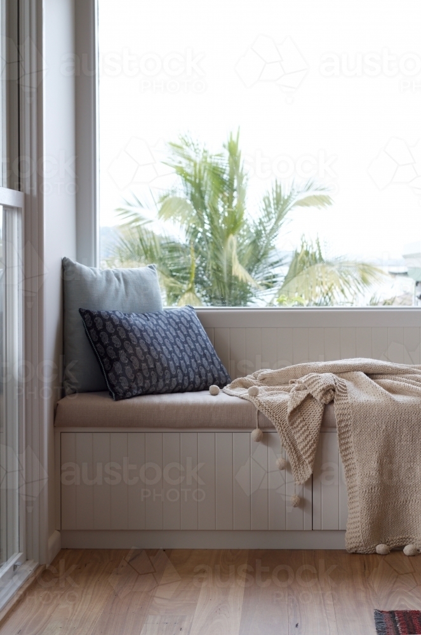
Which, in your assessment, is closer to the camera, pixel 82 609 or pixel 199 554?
pixel 82 609

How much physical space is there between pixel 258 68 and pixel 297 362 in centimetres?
135

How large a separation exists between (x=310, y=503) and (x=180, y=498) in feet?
1.48

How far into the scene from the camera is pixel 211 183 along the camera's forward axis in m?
2.88

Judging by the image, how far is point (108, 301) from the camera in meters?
2.51

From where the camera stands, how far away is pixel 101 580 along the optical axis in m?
1.95

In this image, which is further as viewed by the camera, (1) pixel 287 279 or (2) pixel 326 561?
(1) pixel 287 279

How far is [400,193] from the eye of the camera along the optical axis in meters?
2.87

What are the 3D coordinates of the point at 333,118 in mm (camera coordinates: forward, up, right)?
(2861, 905, 560)

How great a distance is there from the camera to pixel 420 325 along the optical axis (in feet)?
9.15

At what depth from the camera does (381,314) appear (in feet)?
9.21

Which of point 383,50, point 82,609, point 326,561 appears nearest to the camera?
point 82,609

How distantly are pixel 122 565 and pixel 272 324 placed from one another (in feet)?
4.04

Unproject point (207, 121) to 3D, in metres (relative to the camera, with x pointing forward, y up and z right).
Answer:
(2.88, 0.90, -0.01)

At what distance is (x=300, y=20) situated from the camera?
284 cm

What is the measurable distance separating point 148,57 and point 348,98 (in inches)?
36.3

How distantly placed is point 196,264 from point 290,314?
490mm

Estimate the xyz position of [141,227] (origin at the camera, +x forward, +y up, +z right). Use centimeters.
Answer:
(290, 41, -32)

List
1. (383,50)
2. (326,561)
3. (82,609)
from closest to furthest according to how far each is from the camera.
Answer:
(82,609) → (326,561) → (383,50)

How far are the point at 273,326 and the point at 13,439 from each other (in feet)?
4.26

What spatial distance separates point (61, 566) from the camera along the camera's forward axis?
206 cm

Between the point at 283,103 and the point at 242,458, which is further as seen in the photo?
the point at 283,103

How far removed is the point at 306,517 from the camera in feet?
7.11
